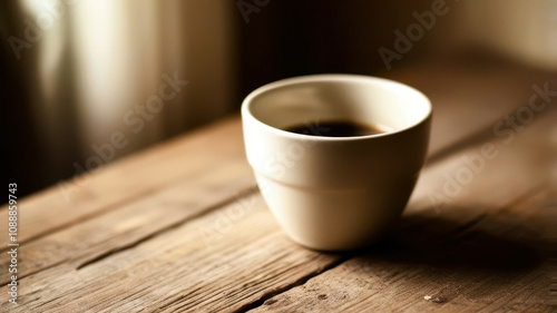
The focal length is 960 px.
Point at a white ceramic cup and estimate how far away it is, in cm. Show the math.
Position in the image: (335, 166)
Edge pixels: (246, 153), (424, 157)
Size in the image = sqrt((424 - 246)**2 + (157 - 153)**2) = 178 px
Real size ~ 8.0 cm
Depth = focal length * real size / size in the image = 960 * 8.0 / 178 = 43.1 cm
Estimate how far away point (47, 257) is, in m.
0.455
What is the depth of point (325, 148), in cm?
41.3
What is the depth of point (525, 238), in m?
0.460
